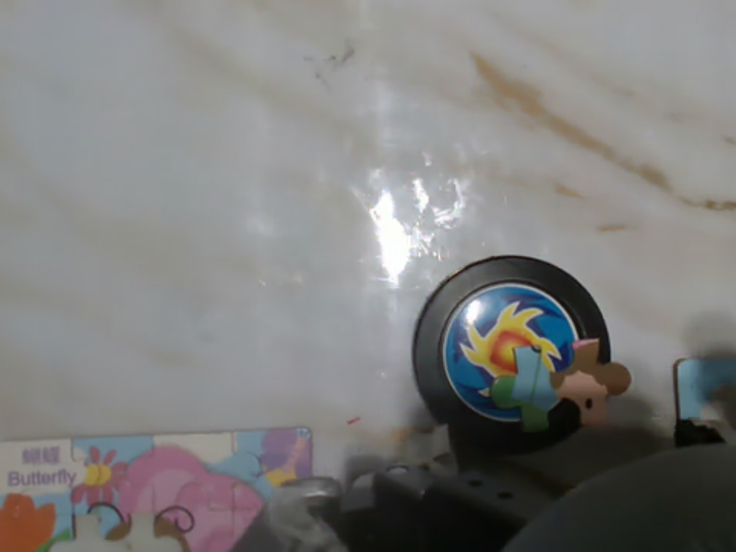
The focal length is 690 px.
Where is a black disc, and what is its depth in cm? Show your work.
Location: (511, 313)
Endpoints: (470, 442), (547, 264)
Size in pixels = √((547 − 470)² + (442 − 264)²) = 194 px
Physical size ≈ 7.0 cm
Distance from the camera = focal length × physical size ÷ size in pixels = 690 × 7.0 ÷ 194 = 24.9 cm
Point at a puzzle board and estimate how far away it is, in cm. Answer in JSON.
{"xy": [146, 491], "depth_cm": 27.1}
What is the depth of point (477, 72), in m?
0.287
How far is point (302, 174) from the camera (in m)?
0.282
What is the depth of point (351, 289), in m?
0.281
